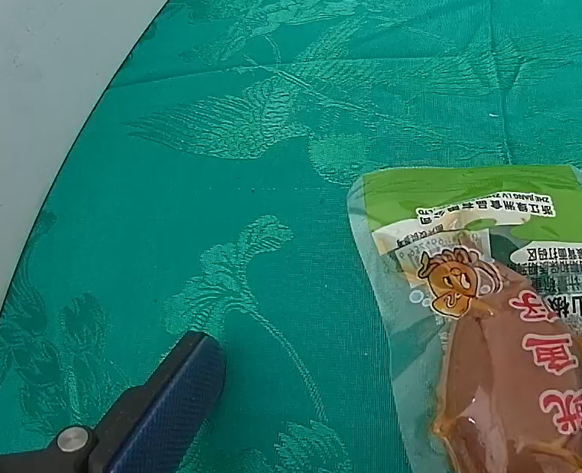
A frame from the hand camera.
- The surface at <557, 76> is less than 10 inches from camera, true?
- yes
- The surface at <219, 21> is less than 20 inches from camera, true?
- yes
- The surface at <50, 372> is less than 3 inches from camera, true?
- no
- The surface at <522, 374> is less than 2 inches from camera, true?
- no
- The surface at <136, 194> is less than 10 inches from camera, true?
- yes
